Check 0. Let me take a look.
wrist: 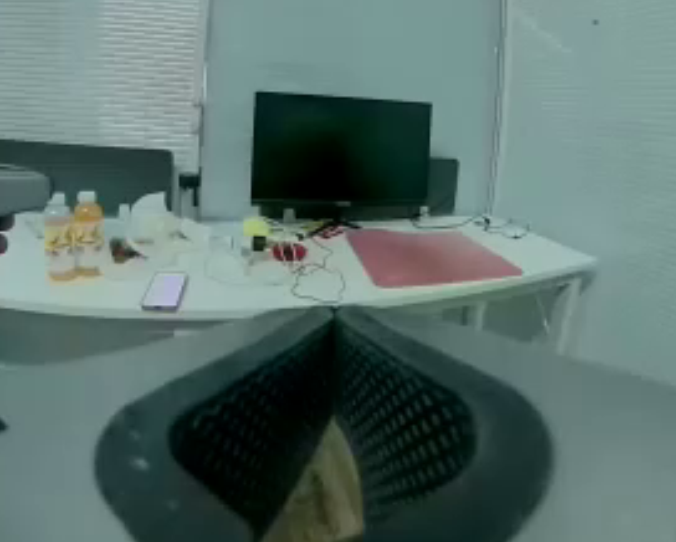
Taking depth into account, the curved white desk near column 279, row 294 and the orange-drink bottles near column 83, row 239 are 473 mm apart.
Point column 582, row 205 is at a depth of 1188 mm.
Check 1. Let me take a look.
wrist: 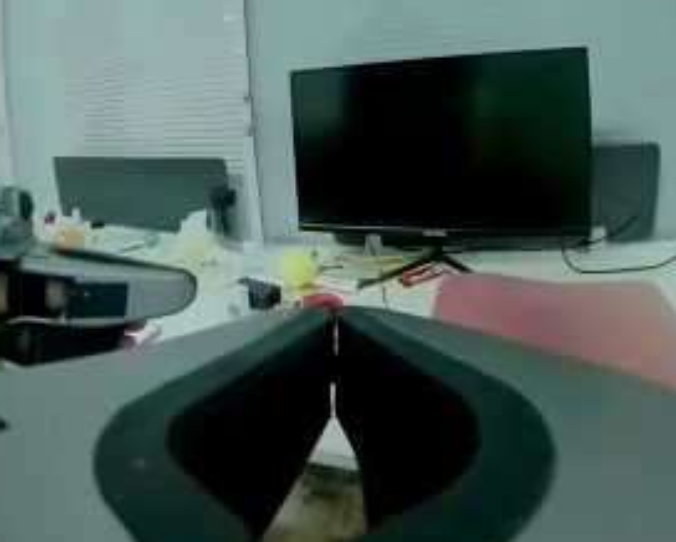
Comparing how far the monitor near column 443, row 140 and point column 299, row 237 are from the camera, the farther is point column 299, row 237.
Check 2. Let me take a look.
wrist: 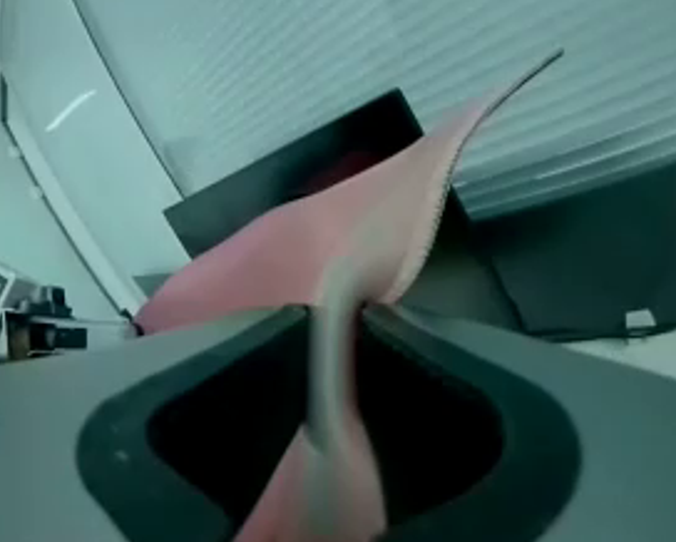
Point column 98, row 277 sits 2465 mm from the camera.
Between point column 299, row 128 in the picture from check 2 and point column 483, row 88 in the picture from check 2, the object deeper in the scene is point column 299, row 128 in the picture from check 2.
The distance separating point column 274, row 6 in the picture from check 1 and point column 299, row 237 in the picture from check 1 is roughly 641 mm.
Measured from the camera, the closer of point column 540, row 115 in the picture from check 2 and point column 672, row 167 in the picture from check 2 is point column 672, row 167 in the picture from check 2.
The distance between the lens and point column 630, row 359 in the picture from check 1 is 522 mm.
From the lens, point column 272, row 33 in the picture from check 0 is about 1104 mm away.
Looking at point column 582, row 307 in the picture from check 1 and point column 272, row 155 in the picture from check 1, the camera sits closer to point column 582, row 307 in the picture from check 1.
